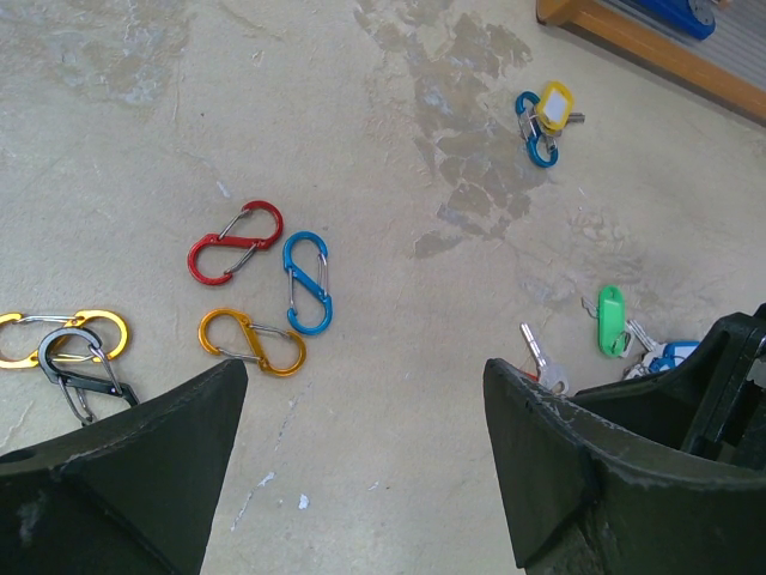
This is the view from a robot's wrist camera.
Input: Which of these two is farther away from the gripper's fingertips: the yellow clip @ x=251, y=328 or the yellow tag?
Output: the yellow tag
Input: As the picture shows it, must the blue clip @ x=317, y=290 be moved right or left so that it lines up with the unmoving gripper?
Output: right
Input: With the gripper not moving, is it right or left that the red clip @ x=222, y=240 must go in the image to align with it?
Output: right
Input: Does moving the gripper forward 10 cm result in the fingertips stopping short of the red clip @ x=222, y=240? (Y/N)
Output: N
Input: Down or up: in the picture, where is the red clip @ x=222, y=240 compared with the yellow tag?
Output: down
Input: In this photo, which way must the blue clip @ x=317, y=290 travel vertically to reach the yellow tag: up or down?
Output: up
